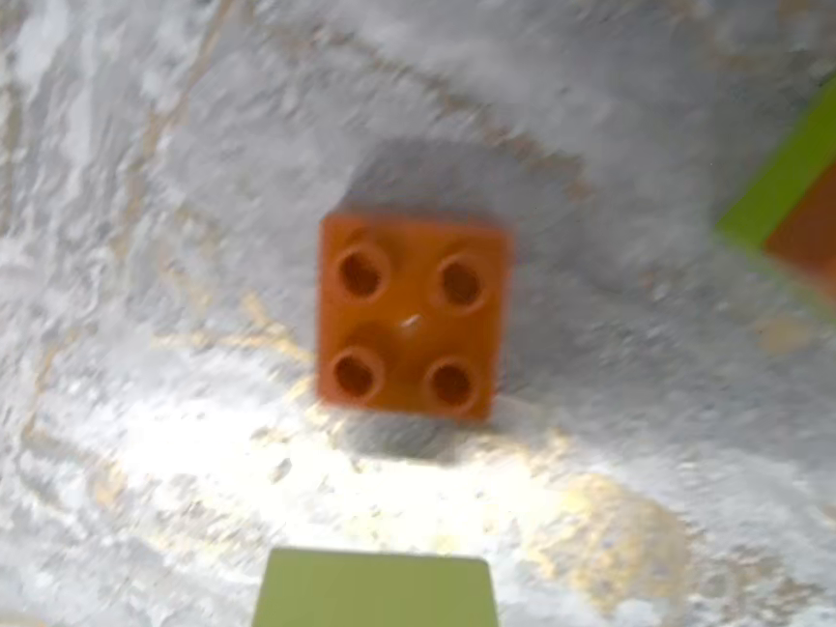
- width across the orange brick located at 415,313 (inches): 1.2
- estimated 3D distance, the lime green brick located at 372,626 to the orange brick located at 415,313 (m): 0.046
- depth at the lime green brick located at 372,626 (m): 0.087
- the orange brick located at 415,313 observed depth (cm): 10.9
